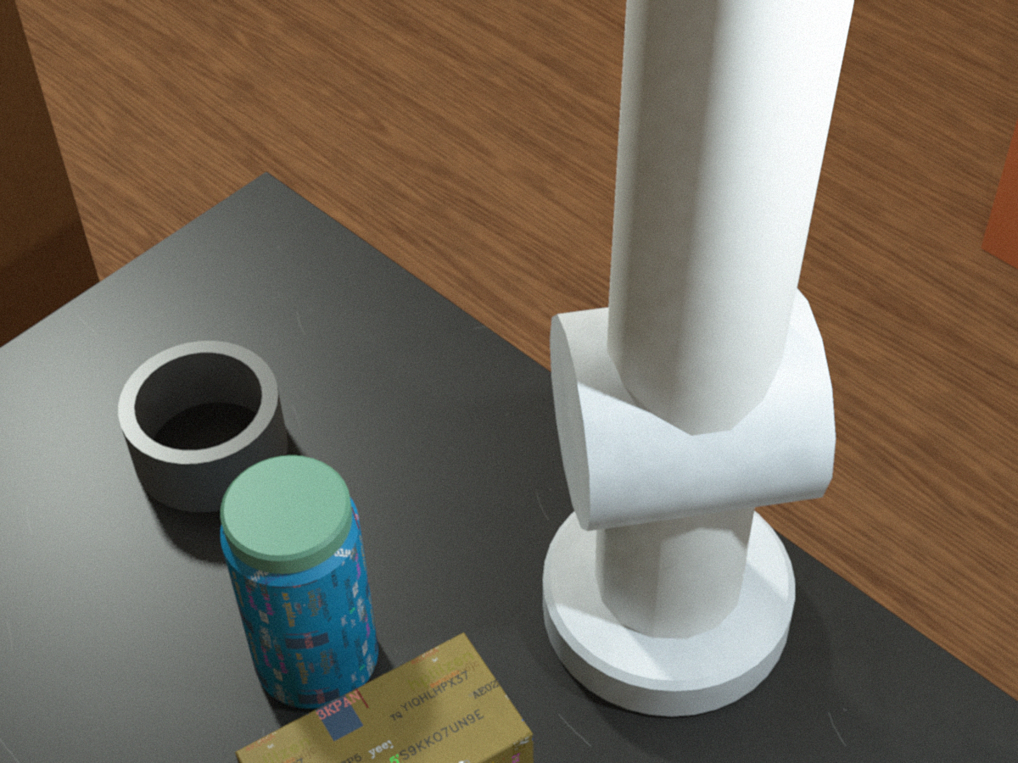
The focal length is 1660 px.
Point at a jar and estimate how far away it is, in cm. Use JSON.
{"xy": [299, 580], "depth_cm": 80.6}
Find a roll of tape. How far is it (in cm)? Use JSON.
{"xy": [183, 390], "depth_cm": 102.9}
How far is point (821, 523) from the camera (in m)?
2.121
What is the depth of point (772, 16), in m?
0.557
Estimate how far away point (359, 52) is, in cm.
275.0
